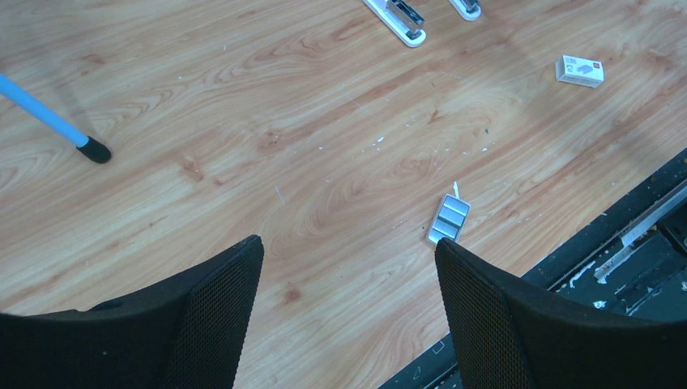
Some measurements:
> Quick sanity check: is the staples at (449, 220) closer than 0.2m to the end effector tips?
nope
> Which way is the blue leg at (49, 121) from the fingertips, left or right, and how far?
Maybe 0.270m to the left.
> Estimate the camera's range to the blue leg at (49, 121).
Approximately 0.309m.
